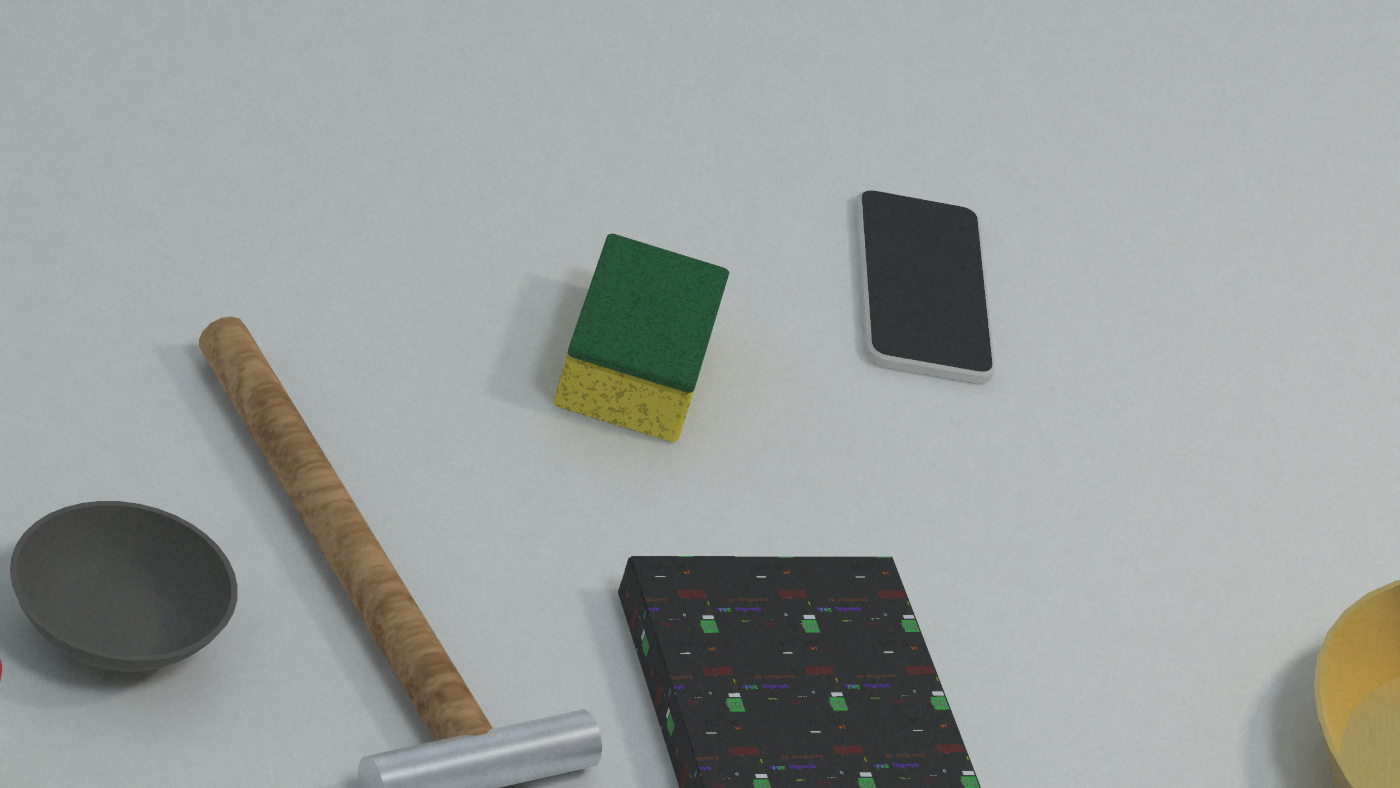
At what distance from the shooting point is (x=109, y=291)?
6.813ft

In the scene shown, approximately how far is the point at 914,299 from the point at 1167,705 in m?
0.294

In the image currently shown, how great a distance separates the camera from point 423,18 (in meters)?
2.314

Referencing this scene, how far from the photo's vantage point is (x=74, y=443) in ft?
6.520

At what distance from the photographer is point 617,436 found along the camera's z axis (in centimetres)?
208.5

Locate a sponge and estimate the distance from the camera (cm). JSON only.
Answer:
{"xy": [641, 338], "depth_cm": 208.3}

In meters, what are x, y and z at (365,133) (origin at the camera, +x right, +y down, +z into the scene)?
(-0.178, -0.138, 2.223)

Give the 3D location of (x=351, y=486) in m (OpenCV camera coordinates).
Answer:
(-0.168, 0.044, 2.011)

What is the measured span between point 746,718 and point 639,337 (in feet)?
0.811

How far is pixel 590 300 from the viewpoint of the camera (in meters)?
2.096

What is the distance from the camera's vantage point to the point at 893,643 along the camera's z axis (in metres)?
1.981

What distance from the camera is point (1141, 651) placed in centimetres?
205.6

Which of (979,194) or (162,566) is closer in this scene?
(162,566)

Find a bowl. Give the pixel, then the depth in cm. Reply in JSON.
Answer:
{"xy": [123, 584], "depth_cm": 191.8}

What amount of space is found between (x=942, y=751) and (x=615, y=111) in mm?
505

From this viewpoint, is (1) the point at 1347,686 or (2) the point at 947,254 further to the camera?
(2) the point at 947,254

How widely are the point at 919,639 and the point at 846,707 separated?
0.218 feet

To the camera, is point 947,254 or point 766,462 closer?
point 766,462

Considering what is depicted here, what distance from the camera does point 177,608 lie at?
1912mm
